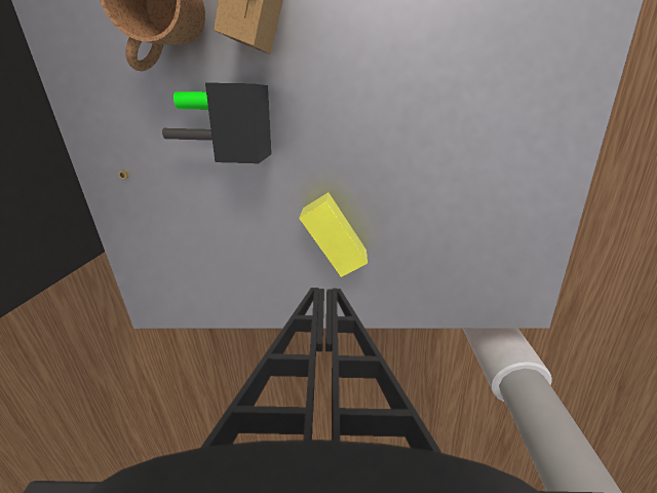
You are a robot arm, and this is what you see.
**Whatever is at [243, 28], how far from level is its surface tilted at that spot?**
~0 degrees

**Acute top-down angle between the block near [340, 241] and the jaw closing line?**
~55 degrees

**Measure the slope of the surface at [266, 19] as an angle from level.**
~90 degrees

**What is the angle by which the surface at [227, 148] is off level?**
~0 degrees

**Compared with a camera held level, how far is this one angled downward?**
~65 degrees

